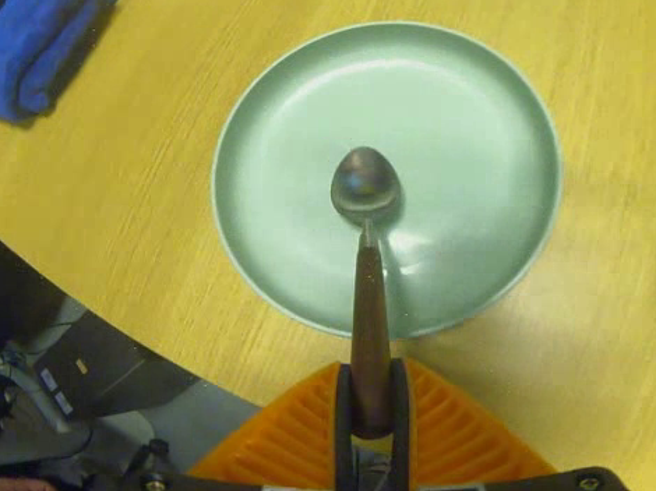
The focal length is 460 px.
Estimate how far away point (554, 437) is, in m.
0.21
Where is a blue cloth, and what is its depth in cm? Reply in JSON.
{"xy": [50, 10], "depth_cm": 32.9}
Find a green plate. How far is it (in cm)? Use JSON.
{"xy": [391, 87], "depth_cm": 29.5}
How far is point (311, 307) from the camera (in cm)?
24.9
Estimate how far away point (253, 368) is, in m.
0.26
